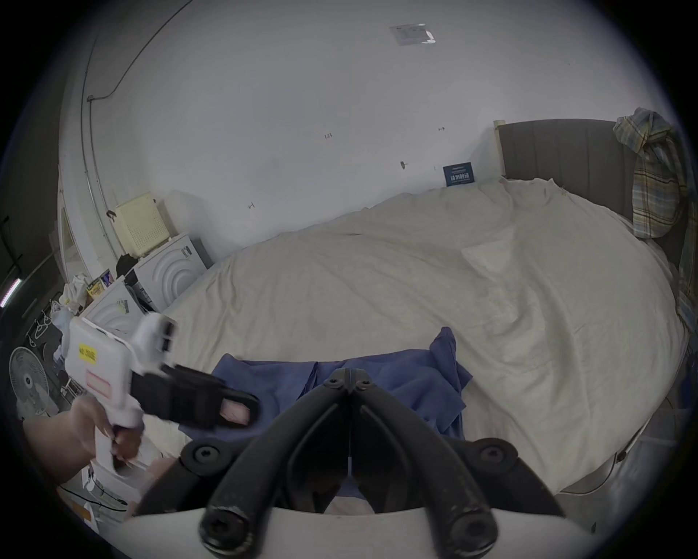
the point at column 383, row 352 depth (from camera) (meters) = 0.289
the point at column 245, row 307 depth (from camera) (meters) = 0.534
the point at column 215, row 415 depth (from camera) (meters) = 0.121
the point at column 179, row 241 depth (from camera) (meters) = 1.169
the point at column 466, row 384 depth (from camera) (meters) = 0.194
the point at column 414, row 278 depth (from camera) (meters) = 0.400
